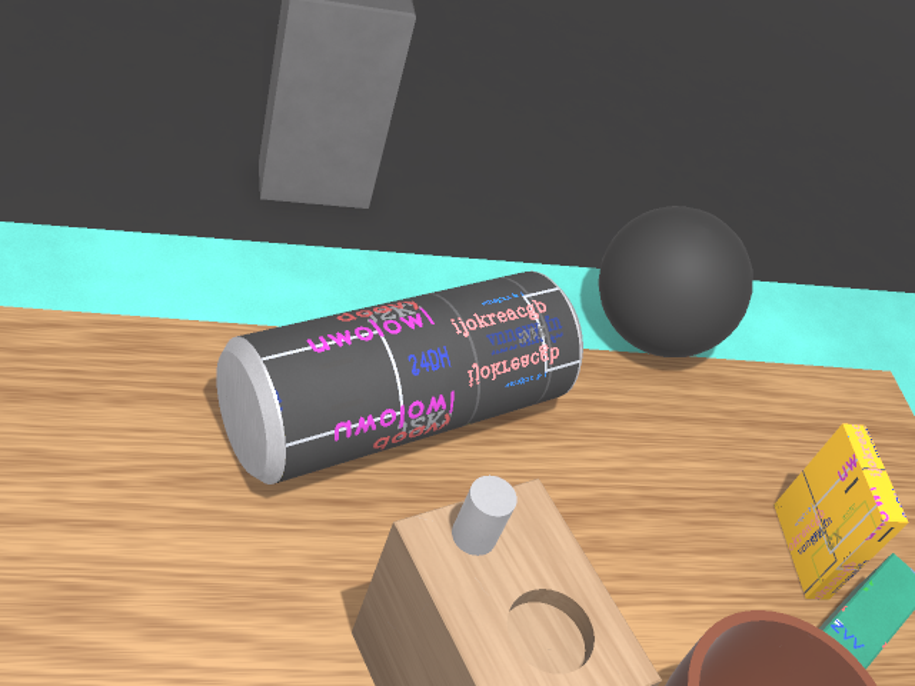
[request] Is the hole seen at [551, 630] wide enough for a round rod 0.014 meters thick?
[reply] yes
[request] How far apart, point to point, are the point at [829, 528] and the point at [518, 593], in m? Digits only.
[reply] 0.159
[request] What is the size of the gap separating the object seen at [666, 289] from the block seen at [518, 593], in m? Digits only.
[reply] 0.133
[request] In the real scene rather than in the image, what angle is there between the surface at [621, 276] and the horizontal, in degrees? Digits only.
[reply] 76
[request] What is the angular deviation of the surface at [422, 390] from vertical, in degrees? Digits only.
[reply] 37
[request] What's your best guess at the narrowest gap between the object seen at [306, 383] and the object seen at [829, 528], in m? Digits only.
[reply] 0.097
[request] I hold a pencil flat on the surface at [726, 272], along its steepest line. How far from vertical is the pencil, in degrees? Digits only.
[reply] 53
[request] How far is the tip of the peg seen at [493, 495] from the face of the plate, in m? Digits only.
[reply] 0.021
